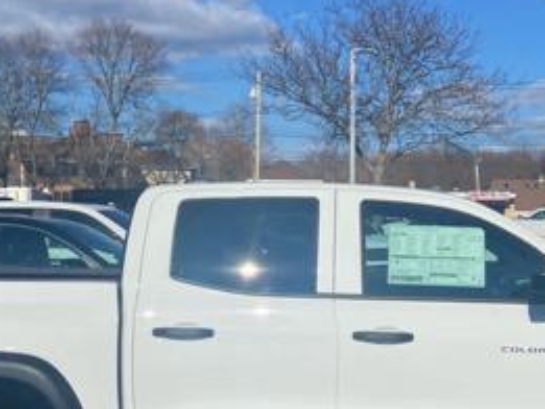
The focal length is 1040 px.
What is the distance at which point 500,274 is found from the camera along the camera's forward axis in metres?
4.95

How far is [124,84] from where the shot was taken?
5305 cm

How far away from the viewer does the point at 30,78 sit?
51184 millimetres

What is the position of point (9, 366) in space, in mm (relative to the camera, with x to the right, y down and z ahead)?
(-1232, 762, 4919)

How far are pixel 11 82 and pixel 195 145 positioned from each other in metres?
9.27

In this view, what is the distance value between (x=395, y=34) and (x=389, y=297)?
22804mm

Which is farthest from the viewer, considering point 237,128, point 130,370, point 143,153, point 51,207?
point 143,153

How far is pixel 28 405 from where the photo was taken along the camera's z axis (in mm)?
5131

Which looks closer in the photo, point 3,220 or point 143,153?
point 3,220

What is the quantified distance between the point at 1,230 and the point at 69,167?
4196 centimetres

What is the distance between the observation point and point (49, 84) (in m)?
51.6

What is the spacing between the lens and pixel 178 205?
5.18 m

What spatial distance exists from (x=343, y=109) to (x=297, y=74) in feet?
5.28

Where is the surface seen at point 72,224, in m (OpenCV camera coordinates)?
(-2.33, 0.24, 12.26)

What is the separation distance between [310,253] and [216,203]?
545 mm

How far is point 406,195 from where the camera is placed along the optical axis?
5099 millimetres

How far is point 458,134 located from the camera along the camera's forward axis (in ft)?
88.4

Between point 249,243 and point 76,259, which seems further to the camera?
point 76,259

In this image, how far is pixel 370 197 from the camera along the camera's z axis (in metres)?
5.10

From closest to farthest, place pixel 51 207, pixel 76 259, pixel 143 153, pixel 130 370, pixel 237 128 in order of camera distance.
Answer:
pixel 130 370 < pixel 76 259 < pixel 51 207 < pixel 237 128 < pixel 143 153

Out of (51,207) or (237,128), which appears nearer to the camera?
(51,207)

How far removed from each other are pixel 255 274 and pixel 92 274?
93 centimetres

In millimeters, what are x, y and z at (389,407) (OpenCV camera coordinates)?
(545, 950, 4774)
